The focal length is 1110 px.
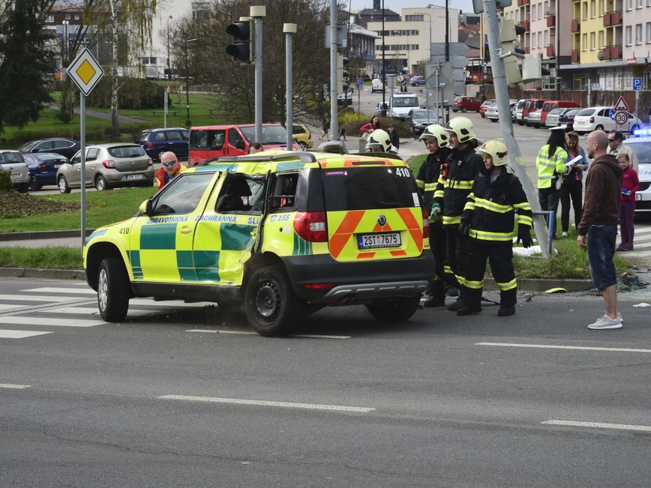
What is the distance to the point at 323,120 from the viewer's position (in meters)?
52.6

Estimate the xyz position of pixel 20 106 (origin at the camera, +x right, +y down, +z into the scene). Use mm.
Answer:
(-18060, -8131, 65927)

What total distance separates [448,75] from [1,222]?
1180 centimetres

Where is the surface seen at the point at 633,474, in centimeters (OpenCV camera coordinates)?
(160, 120, 581)

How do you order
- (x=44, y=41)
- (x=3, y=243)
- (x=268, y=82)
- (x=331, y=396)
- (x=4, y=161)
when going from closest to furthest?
1. (x=331, y=396)
2. (x=3, y=243)
3. (x=4, y=161)
4. (x=268, y=82)
5. (x=44, y=41)

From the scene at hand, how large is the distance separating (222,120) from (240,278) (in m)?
44.3

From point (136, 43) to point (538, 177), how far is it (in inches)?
1898

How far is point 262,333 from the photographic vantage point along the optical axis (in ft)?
35.9

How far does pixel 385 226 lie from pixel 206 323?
8.64 feet

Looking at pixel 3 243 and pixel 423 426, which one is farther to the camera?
pixel 3 243

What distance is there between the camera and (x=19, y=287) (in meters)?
16.4

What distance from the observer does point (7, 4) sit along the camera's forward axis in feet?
220

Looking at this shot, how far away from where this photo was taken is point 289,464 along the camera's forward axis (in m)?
6.22

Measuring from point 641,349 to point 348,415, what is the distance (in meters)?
3.37

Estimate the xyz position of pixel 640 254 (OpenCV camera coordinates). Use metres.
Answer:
(4.76, 0.16, 16.86)

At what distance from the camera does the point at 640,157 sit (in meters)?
22.5

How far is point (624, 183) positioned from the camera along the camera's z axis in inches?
668

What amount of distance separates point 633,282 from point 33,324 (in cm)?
738

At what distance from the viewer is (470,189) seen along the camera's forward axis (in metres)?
12.1

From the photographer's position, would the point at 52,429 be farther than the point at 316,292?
No

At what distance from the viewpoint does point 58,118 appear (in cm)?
7568

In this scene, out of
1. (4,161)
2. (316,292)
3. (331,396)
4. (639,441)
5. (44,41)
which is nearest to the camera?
(639,441)

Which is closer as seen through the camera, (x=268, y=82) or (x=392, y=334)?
(x=392, y=334)
